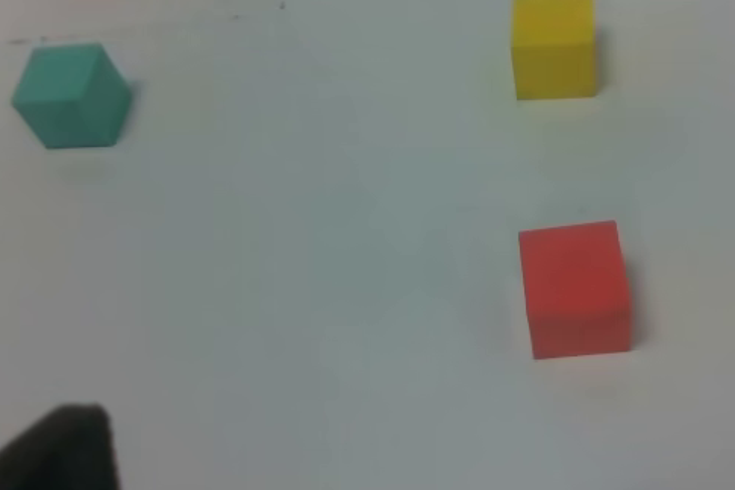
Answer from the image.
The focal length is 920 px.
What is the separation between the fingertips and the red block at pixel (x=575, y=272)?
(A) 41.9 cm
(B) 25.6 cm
B
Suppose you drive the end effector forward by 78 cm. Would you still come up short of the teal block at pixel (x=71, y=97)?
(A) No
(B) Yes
A
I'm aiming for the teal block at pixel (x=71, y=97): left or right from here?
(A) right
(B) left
B
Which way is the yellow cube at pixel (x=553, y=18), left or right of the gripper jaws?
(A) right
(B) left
A
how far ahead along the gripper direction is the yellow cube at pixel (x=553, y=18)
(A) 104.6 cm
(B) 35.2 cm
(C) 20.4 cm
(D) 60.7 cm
B
